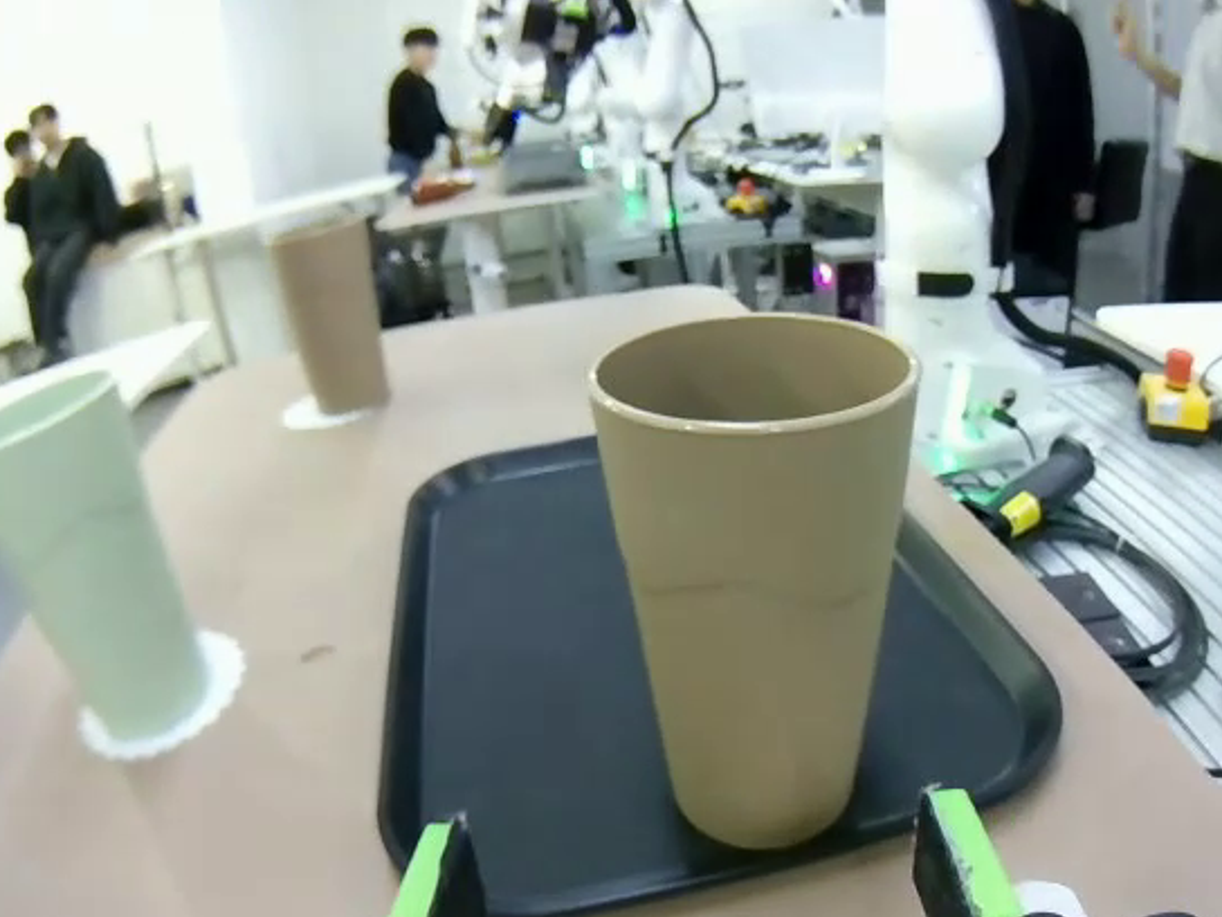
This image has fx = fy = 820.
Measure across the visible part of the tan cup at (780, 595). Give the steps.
Real size ≈ 16.8 cm
Opposite edges: (746, 318), (811, 836)
Apparent size = √((811 - 746)² + (836 - 318)²) = 522 px
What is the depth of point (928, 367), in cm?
76.4
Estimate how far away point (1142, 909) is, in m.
0.22
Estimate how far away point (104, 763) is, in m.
0.31
